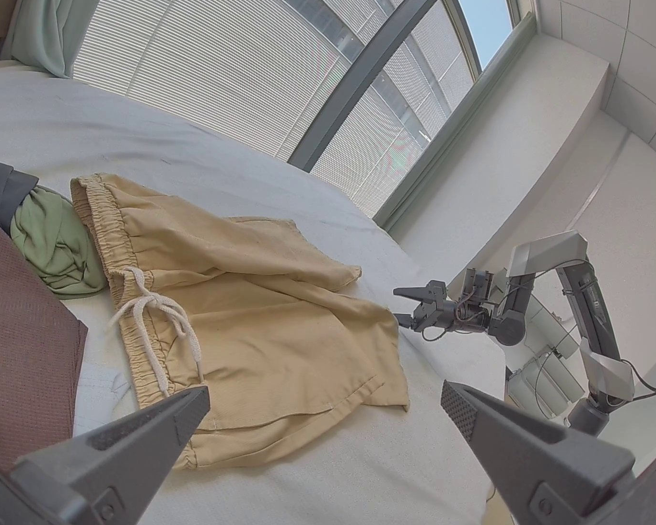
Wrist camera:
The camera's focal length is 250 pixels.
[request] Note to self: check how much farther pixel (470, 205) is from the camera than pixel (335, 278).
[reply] About 4.7 feet
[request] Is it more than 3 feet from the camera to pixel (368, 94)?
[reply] Yep
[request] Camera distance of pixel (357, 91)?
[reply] About 4.1 feet
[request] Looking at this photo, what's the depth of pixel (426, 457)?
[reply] About 0.9 feet
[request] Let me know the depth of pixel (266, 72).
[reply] About 3.4 feet
